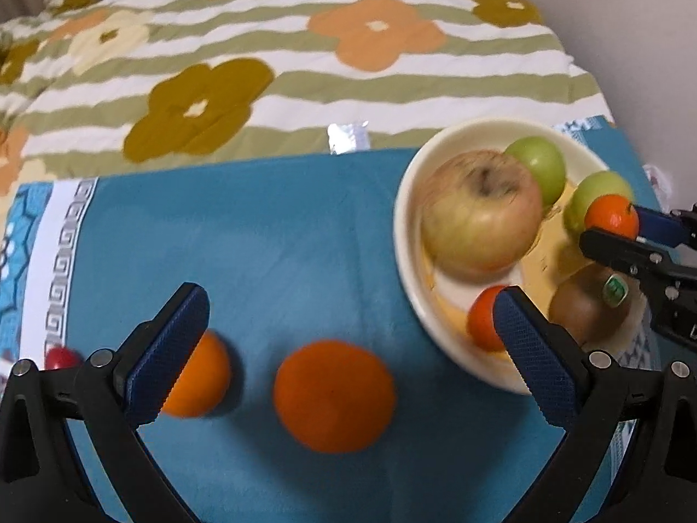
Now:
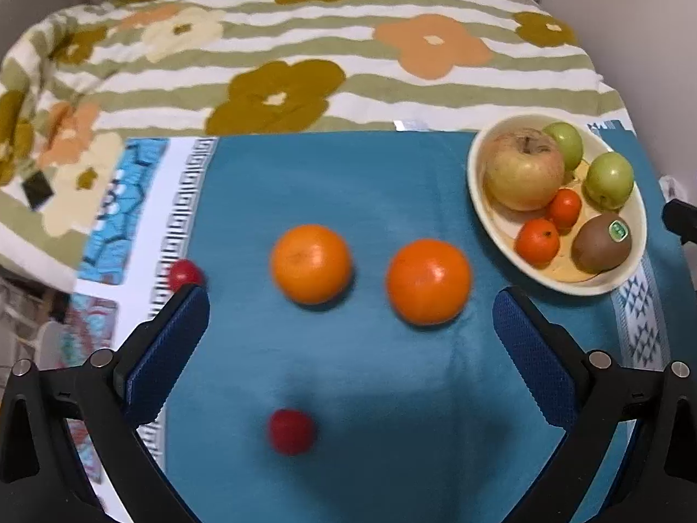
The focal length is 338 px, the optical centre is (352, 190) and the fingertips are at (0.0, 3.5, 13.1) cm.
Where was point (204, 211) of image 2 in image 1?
[80, 280]
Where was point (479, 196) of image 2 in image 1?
[410, 252]
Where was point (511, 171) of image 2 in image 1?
[459, 228]
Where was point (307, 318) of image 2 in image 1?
[190, 427]
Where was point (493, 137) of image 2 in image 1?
[434, 166]
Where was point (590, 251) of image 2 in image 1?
[575, 324]
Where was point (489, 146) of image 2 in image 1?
[428, 183]
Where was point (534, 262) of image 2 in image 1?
[488, 344]
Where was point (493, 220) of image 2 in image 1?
[432, 287]
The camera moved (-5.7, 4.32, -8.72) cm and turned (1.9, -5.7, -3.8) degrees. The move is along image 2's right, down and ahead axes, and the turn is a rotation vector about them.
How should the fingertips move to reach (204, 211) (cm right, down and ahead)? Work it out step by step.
In image 1: (80, 280)
Lens distortion: too large to triangulate
Estimated depth ≈ 29.8 cm
Right of the camera ≈ -14.0 cm
Down from the camera ≈ 2.0 cm
Offset = (right, down, depth) - fingertips = (-14.0, 2.0, 29.8) - (0.0, 3.5, 13.1) = (-14.0, -1.5, 16.7) cm
Is that point where the fingertips would close? no
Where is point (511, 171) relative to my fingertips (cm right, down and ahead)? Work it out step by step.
In image 1: (459, 228)
Lens distortion: small
With the camera's turn undone = (459, 228) rotated by (-1.9, 5.7, 3.8) degrees = (495, 250)
Parallax in y = 250 - 171 = 79 px
Pixels from centre = 250 - 190 = 60 px
Depth = (focal length * move down - pixels from centre * move ahead) / parallax = (338 * 4.32 - 60 * (-8.72)) / 79 = (1460.16 - (-523.2)) / 79 = 1983.36 / 79 = 25.1 cm
Right of the camera ≈ 12.8 cm
Down from the camera ≈ -1.5 cm
Offset = (right, down, depth) - fingertips = (12.8, -1.5, 25.1) - (0.0, 3.5, 13.1) = (12.8, -5.0, 12.0) cm
Is that point where the fingertips would close? no
